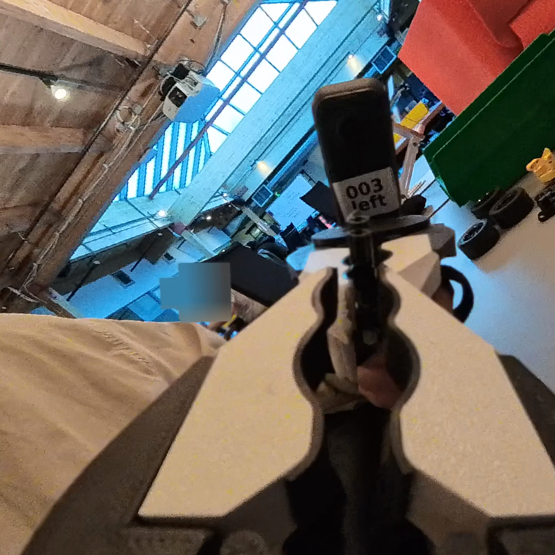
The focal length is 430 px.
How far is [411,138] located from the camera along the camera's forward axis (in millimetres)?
1058

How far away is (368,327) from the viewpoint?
0.475ft

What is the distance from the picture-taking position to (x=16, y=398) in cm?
36.5

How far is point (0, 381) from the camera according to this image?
375mm

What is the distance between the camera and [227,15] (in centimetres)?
505.3

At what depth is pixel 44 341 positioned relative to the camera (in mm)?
424

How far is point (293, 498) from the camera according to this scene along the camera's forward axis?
6.7cm

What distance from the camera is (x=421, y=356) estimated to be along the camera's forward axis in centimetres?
8.8
